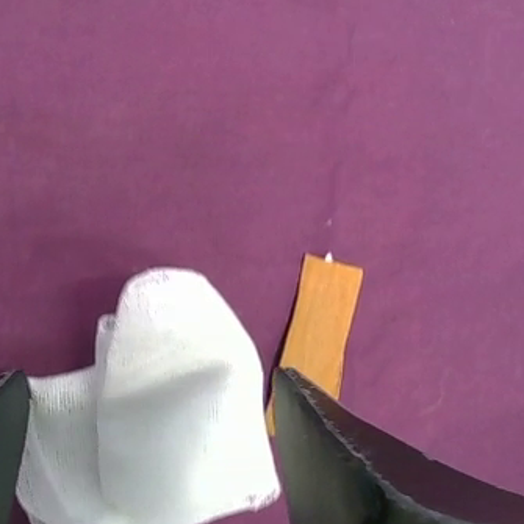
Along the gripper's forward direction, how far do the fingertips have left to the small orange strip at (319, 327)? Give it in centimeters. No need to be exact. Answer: 4
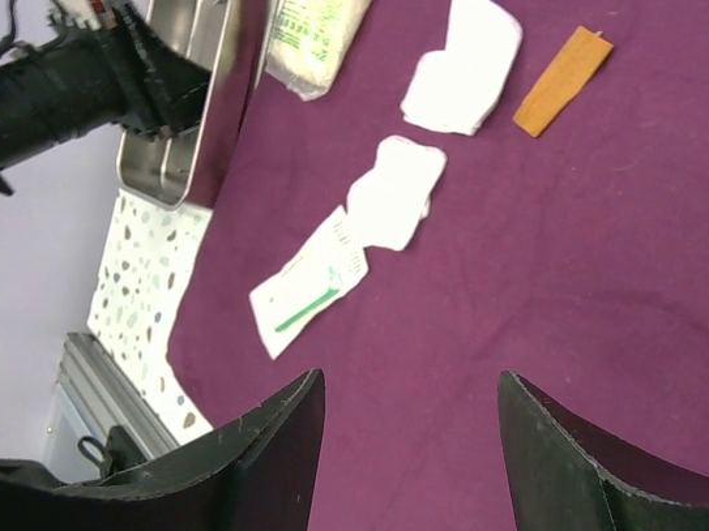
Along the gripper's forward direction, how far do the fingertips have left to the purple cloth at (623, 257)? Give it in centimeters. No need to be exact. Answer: 10
